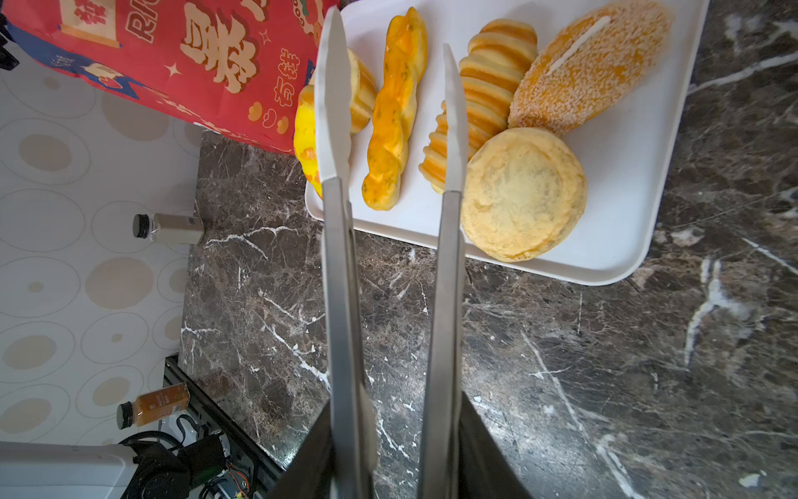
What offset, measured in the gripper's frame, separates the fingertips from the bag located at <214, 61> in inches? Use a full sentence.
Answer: The move that takes the tool tip to the bag, in its own frame, is 7 inches to the left, 5 inches up and 11 inches forward.
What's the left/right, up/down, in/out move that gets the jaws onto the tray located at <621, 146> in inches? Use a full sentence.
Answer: Relative to the jaws and in their own frame, the tray is 7 inches to the right, 2 inches up and 6 inches forward.
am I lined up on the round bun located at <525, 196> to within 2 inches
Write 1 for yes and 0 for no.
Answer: 0
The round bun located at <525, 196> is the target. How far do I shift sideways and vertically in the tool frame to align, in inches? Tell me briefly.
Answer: Shift 4 inches to the right and 1 inch up.
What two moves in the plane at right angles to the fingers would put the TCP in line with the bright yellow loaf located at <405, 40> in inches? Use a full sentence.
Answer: To point right at the bright yellow loaf located at <405, 40>, I need to shift 0 inches to the right and 5 inches up.
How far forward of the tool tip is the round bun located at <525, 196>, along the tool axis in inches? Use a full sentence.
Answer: The fingertips would draw even with the round bun located at <525, 196> after a forward move of 5 inches.
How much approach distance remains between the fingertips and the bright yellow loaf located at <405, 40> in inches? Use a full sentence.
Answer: Counting only the direction the gripper points, the bright yellow loaf located at <405, 40> is ahead of the jaw tips by 12 inches.
